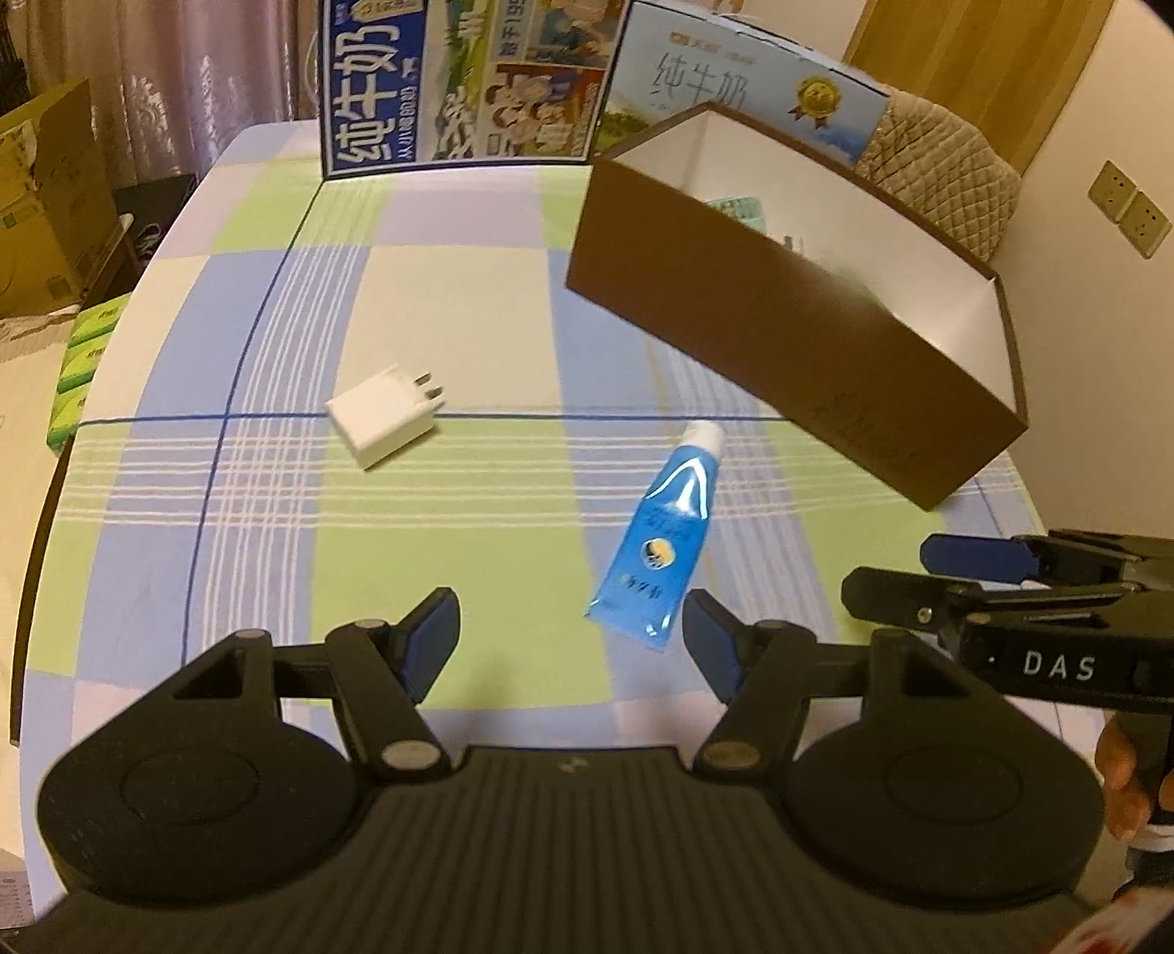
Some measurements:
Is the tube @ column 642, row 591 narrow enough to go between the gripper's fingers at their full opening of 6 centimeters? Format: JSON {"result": true}
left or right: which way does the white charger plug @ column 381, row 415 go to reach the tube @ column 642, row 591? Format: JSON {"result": "right"}
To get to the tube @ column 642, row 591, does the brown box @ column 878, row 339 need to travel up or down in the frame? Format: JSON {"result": "down"}
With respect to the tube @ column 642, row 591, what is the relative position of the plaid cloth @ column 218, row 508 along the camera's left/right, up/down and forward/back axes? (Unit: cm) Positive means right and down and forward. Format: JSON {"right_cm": -23.5, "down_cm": -4.2, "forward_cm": -2.1}
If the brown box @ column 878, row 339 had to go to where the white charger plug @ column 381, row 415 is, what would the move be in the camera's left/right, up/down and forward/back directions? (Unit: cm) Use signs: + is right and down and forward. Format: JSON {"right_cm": -29.3, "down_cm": 5.1, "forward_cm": -0.8}
